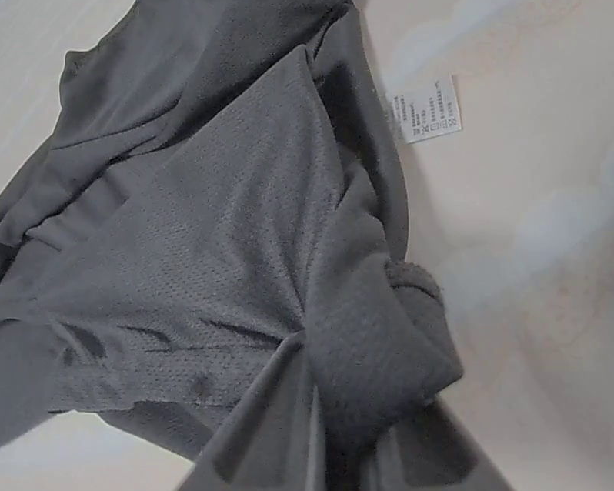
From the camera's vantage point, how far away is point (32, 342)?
0.742 feet

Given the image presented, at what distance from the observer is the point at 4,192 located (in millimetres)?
283

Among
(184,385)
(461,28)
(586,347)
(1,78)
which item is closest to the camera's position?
(586,347)

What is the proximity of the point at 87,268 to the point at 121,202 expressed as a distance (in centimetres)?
3.7

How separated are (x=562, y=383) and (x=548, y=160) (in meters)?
0.060

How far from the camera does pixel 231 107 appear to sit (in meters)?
0.142

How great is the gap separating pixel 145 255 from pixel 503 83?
0.473ft

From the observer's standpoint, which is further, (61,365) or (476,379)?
(61,365)

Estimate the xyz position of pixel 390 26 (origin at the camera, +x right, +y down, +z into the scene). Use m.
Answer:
(0.032, -0.081, 0.133)

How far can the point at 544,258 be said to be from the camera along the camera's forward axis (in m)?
0.098

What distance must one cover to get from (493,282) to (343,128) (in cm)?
6.7

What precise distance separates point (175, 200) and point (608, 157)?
14.6 cm

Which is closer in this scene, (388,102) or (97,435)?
(388,102)

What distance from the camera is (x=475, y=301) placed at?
10.7cm

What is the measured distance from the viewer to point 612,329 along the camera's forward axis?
87 millimetres

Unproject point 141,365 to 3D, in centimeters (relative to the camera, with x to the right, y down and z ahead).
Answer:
(-6.5, 5.0, 15.7)

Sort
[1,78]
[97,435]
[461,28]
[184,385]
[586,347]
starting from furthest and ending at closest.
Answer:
1. [1,78]
2. [97,435]
3. [184,385]
4. [461,28]
5. [586,347]

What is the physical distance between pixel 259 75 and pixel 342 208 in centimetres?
7.1

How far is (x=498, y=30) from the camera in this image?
4.33 inches

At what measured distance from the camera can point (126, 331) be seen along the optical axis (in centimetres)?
16.4

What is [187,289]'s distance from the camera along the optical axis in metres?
0.139

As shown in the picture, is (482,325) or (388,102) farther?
(388,102)

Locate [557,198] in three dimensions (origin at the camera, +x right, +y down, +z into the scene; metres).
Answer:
(0.068, -0.010, 0.097)
